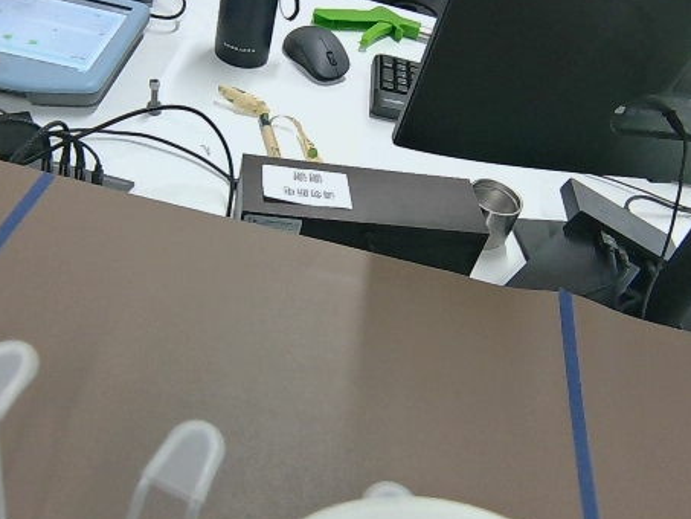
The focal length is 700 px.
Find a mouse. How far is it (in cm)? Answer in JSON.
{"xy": [313, 46], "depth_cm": 91.9}
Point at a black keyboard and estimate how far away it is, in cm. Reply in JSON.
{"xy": [394, 72], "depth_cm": 93.3}
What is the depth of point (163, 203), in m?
0.53
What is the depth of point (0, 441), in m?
0.36
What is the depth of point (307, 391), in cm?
42.9
